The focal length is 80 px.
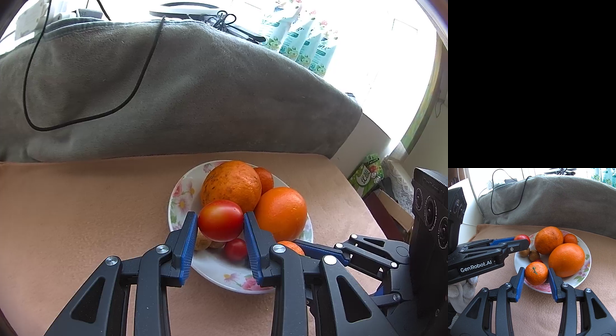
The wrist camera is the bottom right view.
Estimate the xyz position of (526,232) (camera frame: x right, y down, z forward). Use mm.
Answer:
(-22, -72, 289)

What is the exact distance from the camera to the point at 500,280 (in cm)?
18.7

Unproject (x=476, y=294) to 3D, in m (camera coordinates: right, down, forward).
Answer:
(-0.057, 0.044, 0.058)

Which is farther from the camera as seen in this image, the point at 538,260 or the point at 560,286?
the point at 538,260

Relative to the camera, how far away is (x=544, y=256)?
0.657ft

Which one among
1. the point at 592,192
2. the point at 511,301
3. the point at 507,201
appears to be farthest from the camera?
the point at 507,201

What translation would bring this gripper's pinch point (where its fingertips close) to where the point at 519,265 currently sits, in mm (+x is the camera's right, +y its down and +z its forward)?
(-36, -2, 43)

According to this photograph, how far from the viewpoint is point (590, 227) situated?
0.196 metres

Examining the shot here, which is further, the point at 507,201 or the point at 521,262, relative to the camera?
the point at 507,201

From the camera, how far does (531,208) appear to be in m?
0.220

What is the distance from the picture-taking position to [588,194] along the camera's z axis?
0.124m

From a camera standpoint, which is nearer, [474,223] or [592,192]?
[592,192]

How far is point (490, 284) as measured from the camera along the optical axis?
182 mm

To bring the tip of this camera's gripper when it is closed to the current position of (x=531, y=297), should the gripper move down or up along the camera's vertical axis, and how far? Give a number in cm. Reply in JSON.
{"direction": "down", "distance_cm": 6.2}

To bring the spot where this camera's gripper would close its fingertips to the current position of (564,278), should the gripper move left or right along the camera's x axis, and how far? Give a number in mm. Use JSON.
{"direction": "right", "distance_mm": 57}

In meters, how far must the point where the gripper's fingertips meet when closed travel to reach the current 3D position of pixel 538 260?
0.049

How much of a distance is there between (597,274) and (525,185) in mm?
318

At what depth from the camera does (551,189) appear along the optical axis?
0.156 m

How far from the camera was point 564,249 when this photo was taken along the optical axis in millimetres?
131

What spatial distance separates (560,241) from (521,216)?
17.0cm

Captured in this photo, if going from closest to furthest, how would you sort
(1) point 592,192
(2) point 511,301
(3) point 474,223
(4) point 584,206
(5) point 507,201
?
(2) point 511,301
(1) point 592,192
(4) point 584,206
(5) point 507,201
(3) point 474,223

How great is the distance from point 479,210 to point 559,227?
477 mm

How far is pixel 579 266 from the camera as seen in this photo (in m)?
0.122

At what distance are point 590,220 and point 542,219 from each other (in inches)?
6.09

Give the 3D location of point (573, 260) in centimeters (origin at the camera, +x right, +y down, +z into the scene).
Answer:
(6.8, 1.5, 11.9)

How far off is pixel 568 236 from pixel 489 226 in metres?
0.405
